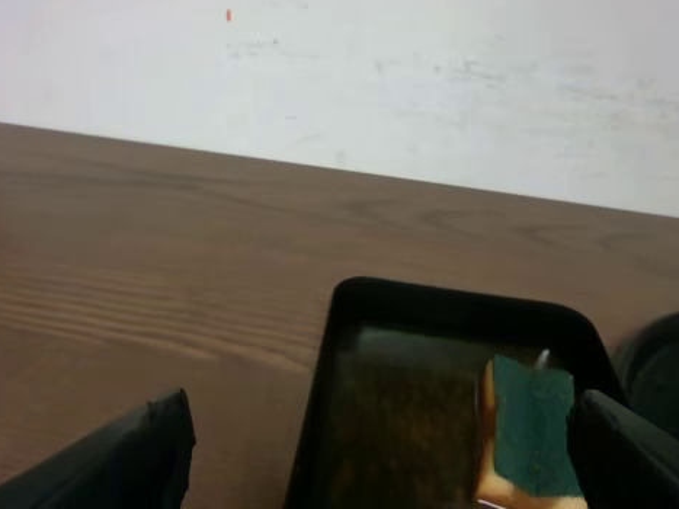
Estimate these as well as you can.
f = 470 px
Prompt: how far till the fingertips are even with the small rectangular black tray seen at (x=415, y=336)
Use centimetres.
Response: 21.8 cm.

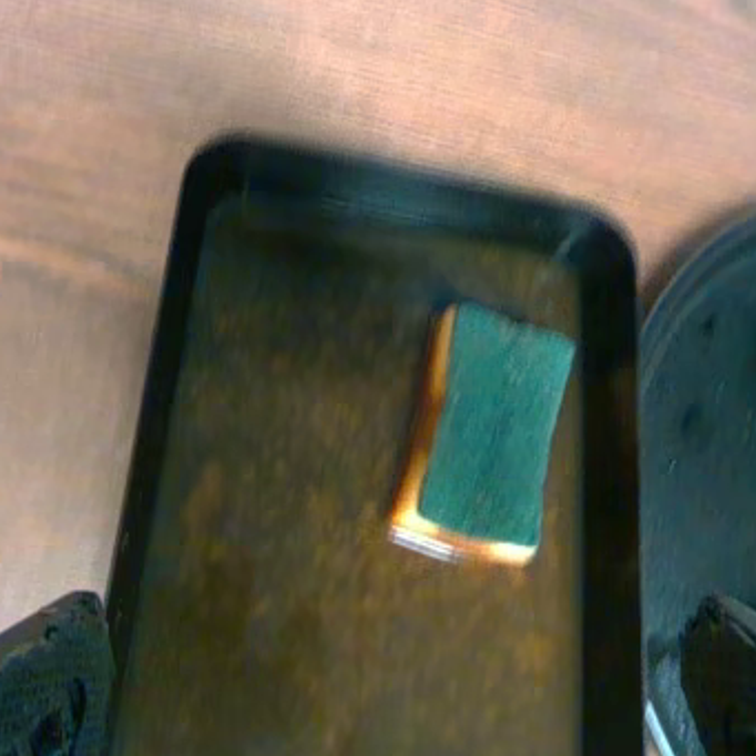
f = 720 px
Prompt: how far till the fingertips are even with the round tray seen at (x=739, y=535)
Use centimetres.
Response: 18.8 cm.

